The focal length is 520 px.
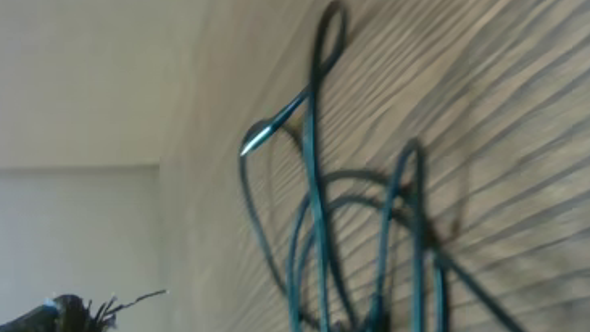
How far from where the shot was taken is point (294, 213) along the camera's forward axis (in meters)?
0.366

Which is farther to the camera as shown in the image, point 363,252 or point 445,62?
point 363,252

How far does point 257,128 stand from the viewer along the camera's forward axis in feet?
1.434

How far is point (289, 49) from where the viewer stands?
0.356 meters

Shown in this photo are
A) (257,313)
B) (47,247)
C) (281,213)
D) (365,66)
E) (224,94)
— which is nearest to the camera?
(365,66)

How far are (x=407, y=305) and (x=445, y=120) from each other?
0.089 meters

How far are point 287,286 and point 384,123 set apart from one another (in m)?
0.185

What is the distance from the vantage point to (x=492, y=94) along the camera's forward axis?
0.173m

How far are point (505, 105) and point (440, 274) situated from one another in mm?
78

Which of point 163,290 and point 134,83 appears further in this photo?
point 163,290

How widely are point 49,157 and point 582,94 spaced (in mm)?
983

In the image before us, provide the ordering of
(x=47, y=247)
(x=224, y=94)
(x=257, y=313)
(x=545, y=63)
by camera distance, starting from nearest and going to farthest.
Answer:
(x=545, y=63)
(x=257, y=313)
(x=224, y=94)
(x=47, y=247)

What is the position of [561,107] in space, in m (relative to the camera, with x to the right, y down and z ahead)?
(0.079, -0.017, 0.145)

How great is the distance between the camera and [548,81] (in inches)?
5.84

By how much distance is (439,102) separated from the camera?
0.202 metres

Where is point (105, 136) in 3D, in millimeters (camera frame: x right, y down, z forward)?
(-311, -51, 916)

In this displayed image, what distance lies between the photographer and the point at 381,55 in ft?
0.792

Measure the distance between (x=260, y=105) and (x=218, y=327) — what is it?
319 mm

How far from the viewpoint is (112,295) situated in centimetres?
106.3

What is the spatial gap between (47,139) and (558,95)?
2.918 feet

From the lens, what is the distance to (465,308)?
196 millimetres

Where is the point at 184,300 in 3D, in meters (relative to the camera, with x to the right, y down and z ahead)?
(-0.170, 0.211, 0.867)

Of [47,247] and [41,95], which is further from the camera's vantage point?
[47,247]
